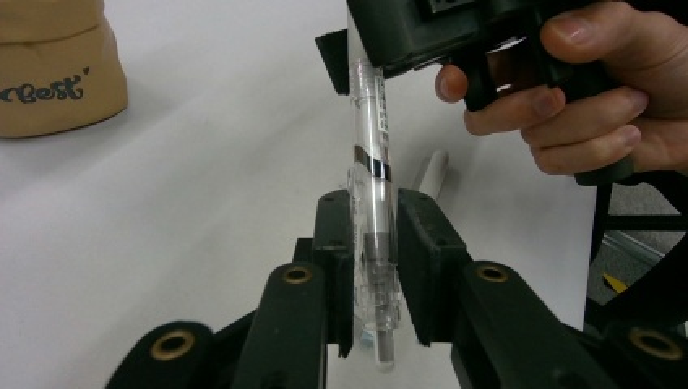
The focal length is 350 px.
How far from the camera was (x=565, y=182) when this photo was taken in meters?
0.284

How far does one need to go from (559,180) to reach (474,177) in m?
0.079

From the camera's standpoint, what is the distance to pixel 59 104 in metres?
0.184

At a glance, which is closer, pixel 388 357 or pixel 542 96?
pixel 388 357

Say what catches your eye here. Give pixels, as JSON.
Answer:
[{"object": "clear pen", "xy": [372, 153]}]

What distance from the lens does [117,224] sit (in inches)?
7.07

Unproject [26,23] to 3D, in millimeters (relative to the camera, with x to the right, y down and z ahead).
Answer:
(-137, -74, 152)

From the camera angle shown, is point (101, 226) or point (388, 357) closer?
point (388, 357)

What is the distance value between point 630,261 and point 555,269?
1.264 metres

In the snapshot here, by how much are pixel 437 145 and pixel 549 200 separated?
94 millimetres

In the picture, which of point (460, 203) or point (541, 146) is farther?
point (460, 203)

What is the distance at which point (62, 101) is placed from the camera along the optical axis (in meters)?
0.183

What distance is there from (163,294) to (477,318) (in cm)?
15.3

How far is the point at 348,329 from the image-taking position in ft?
0.250

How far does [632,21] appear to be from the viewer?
0.135 metres

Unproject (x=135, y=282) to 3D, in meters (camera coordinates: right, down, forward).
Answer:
(-0.099, 0.042, 0.166)

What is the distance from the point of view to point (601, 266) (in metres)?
1.142

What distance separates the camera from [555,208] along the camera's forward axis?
0.264m
